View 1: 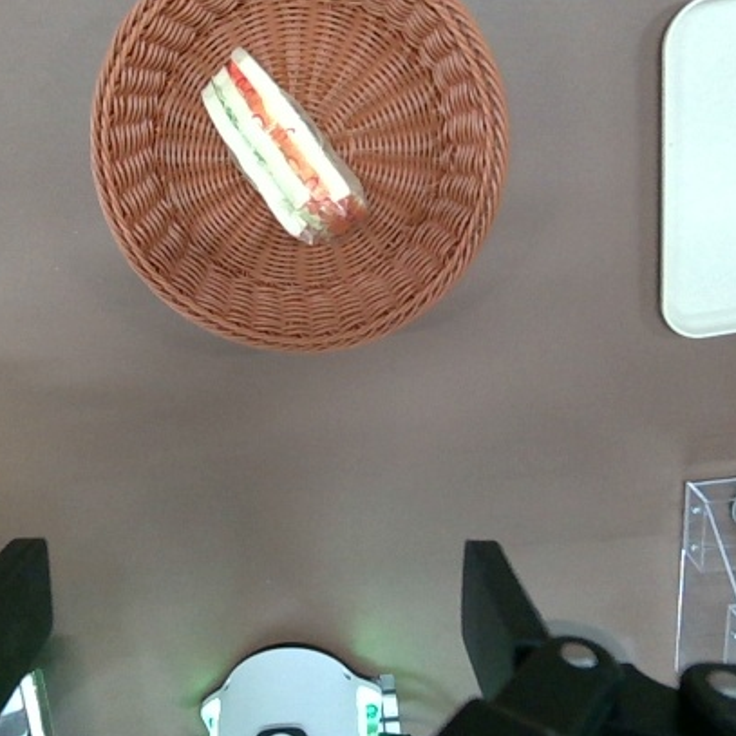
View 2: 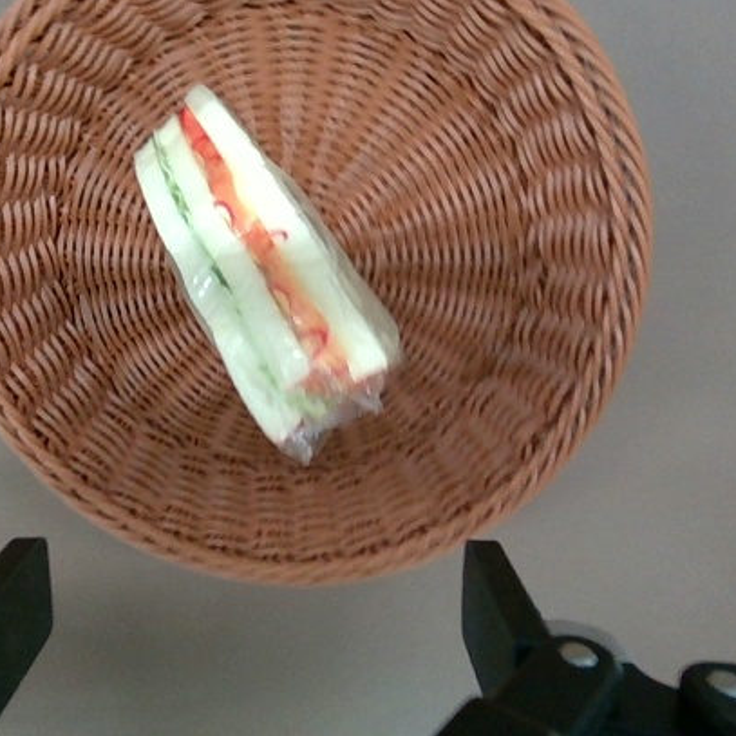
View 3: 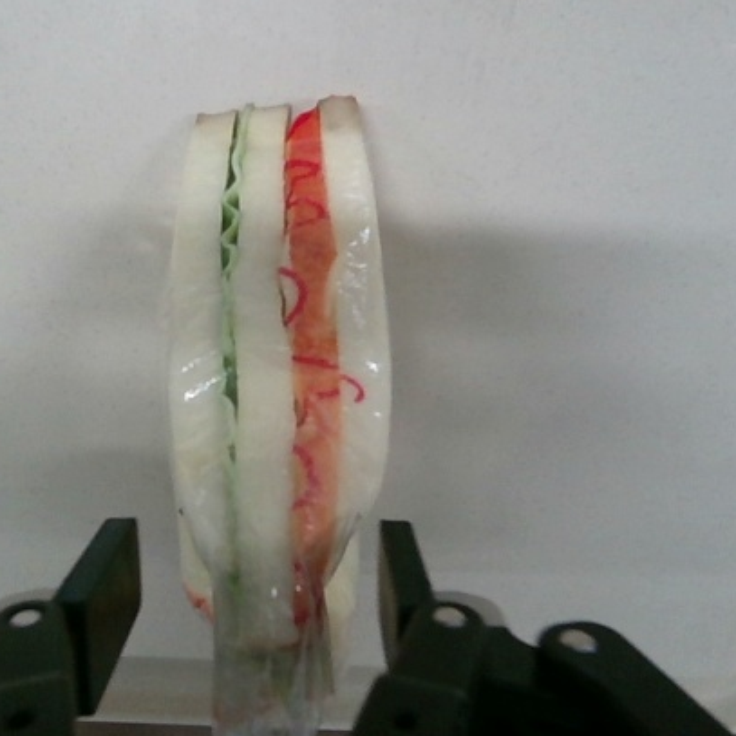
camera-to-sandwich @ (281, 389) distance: 6 inches.
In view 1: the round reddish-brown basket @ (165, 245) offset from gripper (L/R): Left by 4 inches.
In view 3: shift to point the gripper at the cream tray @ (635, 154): Right by 4 inches, then up by 4 inches.
